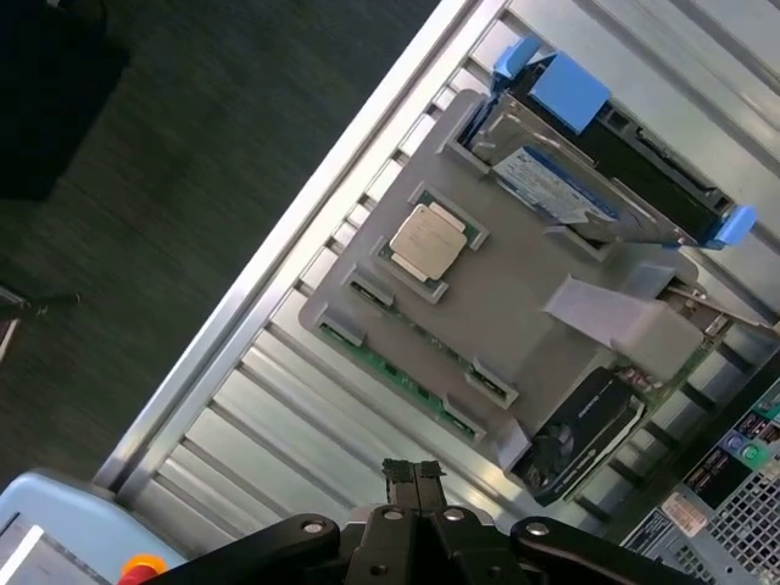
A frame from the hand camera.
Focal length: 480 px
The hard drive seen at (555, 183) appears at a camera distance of 24.6 centimeters.
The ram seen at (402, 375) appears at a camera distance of 35.0 centimeters.
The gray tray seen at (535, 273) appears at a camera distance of 34.6 centimeters.
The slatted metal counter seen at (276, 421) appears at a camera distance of 37.7 centimeters.
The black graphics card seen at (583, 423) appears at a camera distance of 30.4 centimeters.
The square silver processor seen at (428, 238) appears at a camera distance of 33.2 centimeters.
